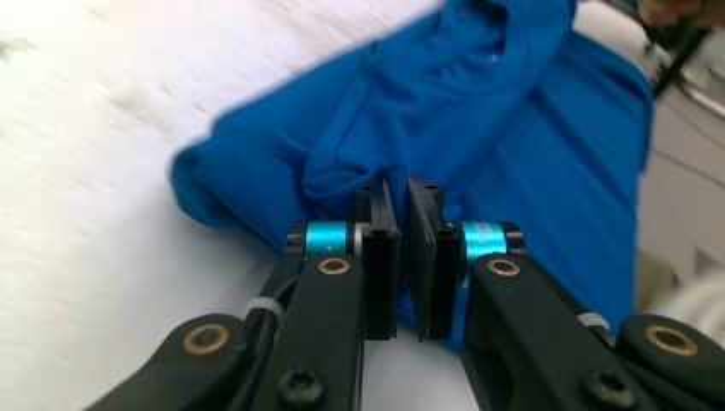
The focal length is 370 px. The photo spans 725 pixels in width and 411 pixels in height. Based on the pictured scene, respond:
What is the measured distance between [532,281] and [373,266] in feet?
0.106

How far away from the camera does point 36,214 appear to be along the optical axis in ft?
0.356

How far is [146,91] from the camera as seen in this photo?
0.149 metres

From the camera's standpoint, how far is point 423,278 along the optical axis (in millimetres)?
85

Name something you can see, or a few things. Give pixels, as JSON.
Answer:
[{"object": "blue shirt", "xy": [479, 112]}]

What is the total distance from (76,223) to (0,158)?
34mm

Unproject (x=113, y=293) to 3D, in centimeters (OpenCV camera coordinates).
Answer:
(-6.9, 2.5, 10.3)

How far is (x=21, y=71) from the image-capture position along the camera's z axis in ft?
0.446

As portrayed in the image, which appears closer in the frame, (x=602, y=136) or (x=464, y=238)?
(x=464, y=238)

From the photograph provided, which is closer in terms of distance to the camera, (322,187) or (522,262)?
(522,262)

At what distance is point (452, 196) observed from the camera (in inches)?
6.42

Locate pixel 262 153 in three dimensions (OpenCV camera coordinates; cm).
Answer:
(-3.2, -1.7, 11.9)

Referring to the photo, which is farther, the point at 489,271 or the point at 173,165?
the point at 173,165

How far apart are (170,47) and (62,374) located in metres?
0.138

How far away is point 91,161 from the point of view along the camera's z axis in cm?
12.3

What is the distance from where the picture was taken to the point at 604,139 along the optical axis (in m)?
0.224

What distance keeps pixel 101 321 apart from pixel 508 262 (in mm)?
104

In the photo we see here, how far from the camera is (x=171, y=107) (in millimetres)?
148
